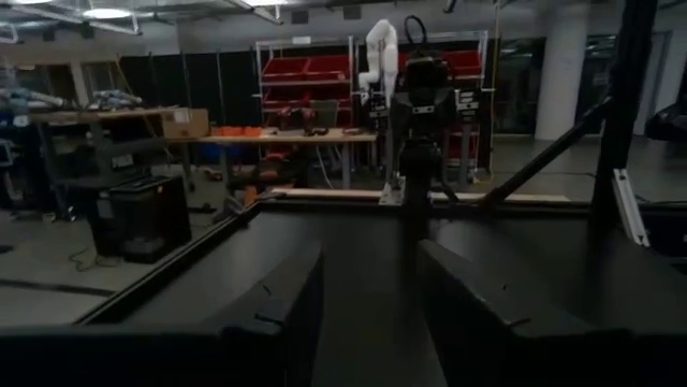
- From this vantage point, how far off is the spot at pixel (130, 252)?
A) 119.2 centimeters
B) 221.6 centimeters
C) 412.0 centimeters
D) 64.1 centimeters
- B
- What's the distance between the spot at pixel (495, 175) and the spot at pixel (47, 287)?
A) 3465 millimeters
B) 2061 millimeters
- A
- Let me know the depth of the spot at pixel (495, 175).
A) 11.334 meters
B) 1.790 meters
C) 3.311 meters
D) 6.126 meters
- C
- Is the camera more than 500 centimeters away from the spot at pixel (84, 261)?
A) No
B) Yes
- A
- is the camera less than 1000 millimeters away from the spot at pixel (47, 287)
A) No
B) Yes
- A
